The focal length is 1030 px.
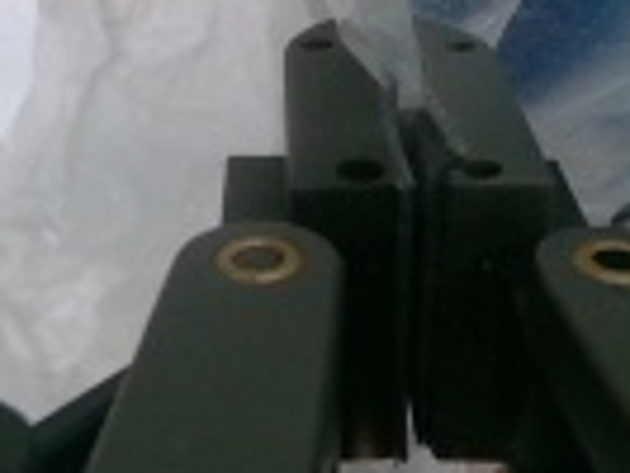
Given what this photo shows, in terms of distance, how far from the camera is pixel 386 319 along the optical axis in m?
0.091

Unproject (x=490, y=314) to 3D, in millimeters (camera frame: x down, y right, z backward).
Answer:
(6, 15, -90)

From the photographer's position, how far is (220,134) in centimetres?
17.6

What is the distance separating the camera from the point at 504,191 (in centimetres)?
8.6

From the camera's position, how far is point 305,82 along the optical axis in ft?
0.355

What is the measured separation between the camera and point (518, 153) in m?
0.091

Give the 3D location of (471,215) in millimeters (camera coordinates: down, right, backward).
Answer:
(-2, 13, -86)

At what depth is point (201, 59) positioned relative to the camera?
0.170 m

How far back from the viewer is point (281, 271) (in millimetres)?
78

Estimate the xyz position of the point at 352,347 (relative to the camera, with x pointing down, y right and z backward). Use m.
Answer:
(0.009, 0.003, -0.091)

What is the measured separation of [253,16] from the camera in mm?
159

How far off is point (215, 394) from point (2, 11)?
0.415m

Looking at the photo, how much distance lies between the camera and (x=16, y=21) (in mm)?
440
